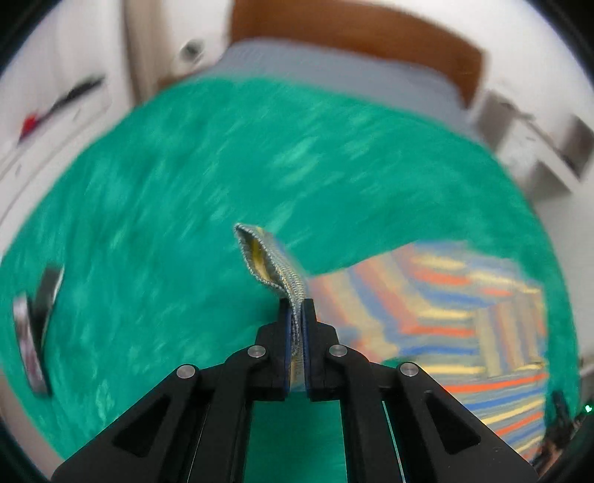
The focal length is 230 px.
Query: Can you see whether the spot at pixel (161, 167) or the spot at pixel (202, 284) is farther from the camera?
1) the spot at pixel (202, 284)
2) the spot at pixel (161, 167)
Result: 2)
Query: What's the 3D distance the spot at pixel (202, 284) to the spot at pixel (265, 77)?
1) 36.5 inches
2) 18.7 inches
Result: 1)
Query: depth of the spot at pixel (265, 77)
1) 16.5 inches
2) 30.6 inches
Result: 2)
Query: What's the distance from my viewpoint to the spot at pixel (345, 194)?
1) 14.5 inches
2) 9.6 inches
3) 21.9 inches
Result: 1)
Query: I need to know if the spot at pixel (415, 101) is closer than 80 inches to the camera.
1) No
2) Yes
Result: 2)
